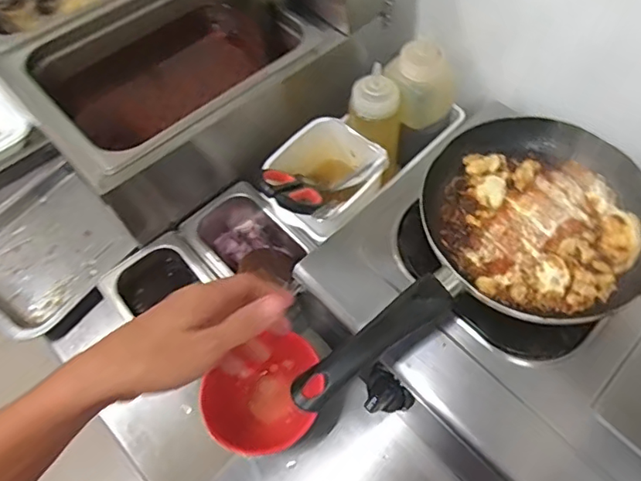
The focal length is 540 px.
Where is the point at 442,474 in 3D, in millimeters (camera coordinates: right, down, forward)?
(266, 499, 1181)

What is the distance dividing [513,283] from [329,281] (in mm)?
192

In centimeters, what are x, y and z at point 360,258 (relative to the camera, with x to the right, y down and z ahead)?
(4.5, 1.9, 58.6)

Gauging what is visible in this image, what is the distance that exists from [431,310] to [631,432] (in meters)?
0.22

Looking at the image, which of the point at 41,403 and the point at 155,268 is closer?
the point at 41,403

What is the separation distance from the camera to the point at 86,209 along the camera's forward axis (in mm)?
796

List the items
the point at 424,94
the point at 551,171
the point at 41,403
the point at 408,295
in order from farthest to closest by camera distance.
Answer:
1. the point at 424,94
2. the point at 551,171
3. the point at 408,295
4. the point at 41,403

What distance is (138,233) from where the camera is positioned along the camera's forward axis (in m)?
0.68

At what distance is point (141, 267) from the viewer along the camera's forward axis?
0.68m

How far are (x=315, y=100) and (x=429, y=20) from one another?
197mm

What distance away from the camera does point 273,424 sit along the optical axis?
2.030 feet

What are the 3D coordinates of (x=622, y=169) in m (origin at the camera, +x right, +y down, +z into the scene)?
(0.330, -0.076, 0.553)

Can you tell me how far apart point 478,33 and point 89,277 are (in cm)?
60.3

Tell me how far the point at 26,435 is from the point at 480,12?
64.7 centimetres

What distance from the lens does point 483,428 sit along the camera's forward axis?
3.628 feet

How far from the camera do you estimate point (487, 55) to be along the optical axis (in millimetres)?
692

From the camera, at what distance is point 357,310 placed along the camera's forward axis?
1.891 feet

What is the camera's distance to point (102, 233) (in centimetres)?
77.9

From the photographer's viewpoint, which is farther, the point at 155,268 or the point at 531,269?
the point at 155,268

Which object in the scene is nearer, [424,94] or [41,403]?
[41,403]

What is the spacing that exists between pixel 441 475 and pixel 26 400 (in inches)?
39.99

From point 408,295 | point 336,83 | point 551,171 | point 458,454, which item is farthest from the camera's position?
point 458,454

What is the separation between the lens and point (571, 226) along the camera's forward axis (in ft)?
1.74
